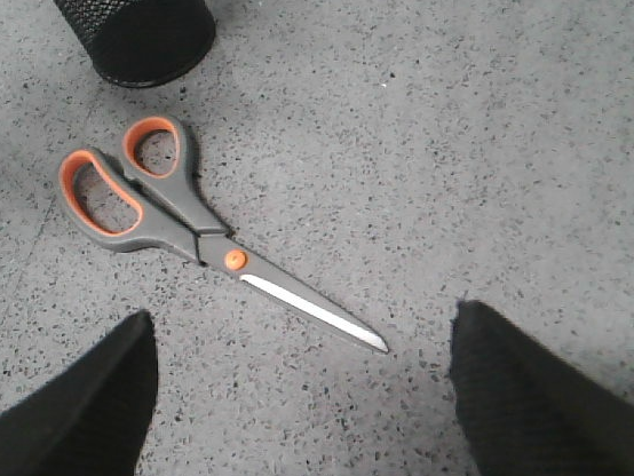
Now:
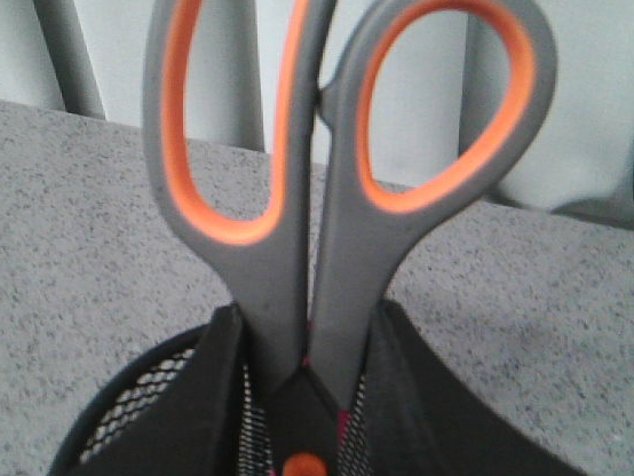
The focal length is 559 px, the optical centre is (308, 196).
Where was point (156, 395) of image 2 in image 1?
on the gripper
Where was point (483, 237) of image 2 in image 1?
out of view
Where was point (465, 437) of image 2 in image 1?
on the gripper
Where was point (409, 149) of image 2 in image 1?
out of view
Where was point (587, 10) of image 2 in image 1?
out of view
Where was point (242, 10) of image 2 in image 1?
out of view
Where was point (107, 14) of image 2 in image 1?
out of view
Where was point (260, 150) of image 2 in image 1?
out of view
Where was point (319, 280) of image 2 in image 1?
moved
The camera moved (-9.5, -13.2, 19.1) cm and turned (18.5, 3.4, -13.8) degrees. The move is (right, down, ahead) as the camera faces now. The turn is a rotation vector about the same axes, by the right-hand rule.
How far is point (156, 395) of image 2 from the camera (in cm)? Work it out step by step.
In image 1: it moves with the camera, so can't triangulate
Depth by eye ≈ 15.0 cm
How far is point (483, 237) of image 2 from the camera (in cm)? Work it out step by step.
In image 1: out of view, so can't triangulate
Depth by eye ≈ 32.6 cm
